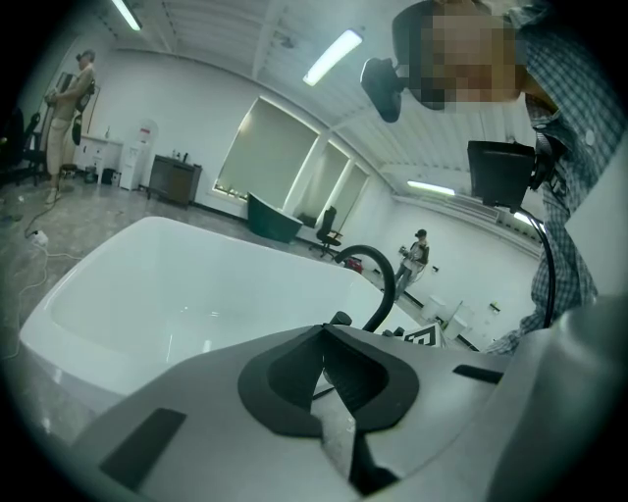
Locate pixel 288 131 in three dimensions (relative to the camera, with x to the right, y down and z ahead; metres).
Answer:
(-0.694, -2.794, 2.932)

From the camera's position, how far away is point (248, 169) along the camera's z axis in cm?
295.8

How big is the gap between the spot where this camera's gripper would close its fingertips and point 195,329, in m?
0.915

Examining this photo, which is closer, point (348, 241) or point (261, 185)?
point (261, 185)

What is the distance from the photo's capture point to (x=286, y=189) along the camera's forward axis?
352.2cm

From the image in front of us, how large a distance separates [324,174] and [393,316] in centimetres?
373.5

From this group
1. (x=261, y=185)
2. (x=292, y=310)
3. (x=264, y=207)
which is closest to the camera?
(x=292, y=310)

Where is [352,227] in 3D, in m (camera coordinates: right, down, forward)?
(1.116, -0.715, 4.725)

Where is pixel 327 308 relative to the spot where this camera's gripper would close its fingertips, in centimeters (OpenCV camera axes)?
(7.0, 46.3, 114.4)

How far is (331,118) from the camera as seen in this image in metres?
2.782

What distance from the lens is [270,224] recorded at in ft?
9.408

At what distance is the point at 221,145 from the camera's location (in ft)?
8.003

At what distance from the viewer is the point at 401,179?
3.984 metres

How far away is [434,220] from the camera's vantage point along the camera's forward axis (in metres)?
3.827

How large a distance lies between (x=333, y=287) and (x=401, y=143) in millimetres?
3414

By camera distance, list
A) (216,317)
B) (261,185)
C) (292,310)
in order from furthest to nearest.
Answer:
(261,185), (292,310), (216,317)

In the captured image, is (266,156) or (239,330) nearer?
(239,330)

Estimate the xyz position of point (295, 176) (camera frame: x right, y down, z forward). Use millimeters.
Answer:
(-564, -1833, 3480)

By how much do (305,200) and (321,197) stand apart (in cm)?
46.5

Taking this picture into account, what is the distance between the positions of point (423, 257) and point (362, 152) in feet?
10.036

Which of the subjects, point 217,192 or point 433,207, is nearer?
point 217,192

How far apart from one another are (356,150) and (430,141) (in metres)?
1.874

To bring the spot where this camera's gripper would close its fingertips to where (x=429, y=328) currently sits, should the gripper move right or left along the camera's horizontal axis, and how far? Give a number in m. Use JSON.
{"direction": "right", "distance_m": 0.167}

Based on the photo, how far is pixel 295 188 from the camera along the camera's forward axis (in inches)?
140.32

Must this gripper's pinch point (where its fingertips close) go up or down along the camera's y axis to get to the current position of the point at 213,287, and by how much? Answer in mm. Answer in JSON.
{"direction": "down", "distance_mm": 166}

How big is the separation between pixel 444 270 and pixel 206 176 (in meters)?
6.341

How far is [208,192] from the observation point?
105.76 inches
